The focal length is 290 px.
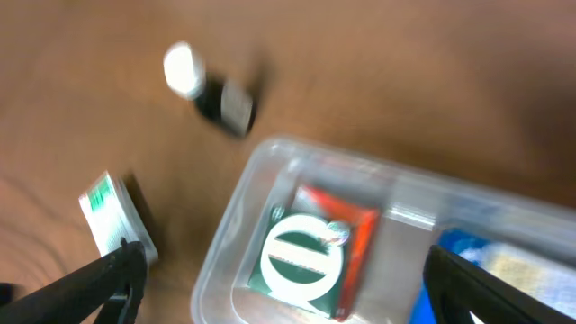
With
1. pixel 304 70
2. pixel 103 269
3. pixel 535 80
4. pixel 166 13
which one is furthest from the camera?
pixel 166 13

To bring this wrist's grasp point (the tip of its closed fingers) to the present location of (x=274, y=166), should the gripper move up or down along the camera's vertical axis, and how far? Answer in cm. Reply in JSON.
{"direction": "up", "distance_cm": 3.1}

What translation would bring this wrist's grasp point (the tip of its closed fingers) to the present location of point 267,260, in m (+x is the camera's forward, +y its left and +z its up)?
(0.113, 0.012, -0.036)

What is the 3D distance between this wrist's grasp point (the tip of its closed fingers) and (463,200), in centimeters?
12.5

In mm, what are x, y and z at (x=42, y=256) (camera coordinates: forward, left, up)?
(392, 329, -131)

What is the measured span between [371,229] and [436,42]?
0.202 m

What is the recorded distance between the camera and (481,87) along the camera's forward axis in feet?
0.853

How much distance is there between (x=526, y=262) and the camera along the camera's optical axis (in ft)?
0.608

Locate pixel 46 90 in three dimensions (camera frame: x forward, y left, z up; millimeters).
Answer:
(539, 446, 131)

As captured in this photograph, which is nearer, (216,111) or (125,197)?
(216,111)

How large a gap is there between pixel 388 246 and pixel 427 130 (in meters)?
0.110

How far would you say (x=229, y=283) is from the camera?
0.215 metres

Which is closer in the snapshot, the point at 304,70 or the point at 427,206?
the point at 427,206

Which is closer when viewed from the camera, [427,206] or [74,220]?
[427,206]

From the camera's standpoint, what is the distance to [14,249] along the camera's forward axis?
1.372ft

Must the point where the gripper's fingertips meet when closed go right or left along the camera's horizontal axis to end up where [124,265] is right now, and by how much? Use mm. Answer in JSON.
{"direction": "left", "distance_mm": 46}

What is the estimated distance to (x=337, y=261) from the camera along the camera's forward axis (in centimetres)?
19.3

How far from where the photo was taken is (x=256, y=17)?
39.8 cm

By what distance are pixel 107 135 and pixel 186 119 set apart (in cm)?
14.4

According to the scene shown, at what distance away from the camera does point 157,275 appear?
317 mm

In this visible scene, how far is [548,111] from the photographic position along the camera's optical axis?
0.771 ft

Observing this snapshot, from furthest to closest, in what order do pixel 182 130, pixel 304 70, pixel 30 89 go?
pixel 30 89 → pixel 182 130 → pixel 304 70

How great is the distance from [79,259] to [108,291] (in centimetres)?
37.4

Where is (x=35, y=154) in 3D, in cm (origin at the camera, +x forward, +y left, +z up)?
(48.1, 41.6, 1.1)

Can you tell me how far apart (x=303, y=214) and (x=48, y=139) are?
0.496 metres

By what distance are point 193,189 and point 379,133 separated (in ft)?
0.697

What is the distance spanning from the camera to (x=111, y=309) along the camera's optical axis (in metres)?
0.080
